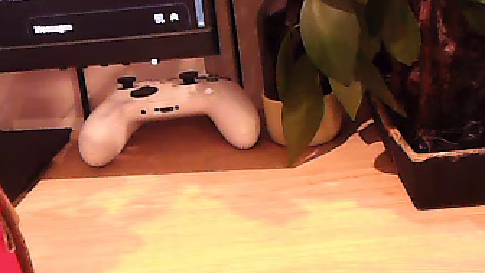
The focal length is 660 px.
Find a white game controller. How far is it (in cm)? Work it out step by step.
Location: (192, 96)
Endpoints: (84, 124), (253, 104)
Apparent span = √((253 − 84)² + (124 − 104)²) = 170 px
Actual span ≈ 14.9 cm
Depth = focal length × actual span ÷ apparent span = 660 × 14.9 ÷ 170 = 57.8 cm
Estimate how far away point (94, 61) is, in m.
0.452
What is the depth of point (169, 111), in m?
0.581
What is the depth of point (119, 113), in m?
0.576
